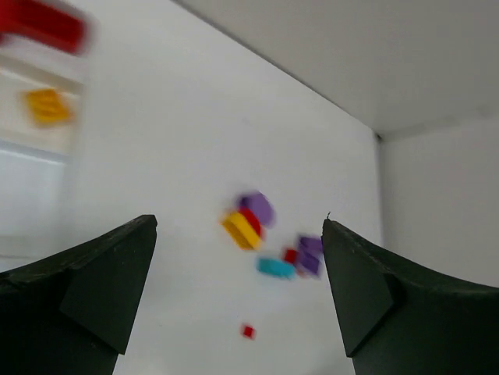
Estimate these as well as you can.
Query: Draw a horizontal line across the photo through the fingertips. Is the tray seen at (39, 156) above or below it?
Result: In the photo, the tray seen at (39, 156) is above the fingertips.
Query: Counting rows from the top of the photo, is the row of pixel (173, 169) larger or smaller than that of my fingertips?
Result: The row number is smaller for pixel (173, 169).
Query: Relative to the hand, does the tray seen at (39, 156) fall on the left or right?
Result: Left!
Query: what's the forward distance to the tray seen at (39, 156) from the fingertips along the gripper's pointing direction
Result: Still 13 cm.
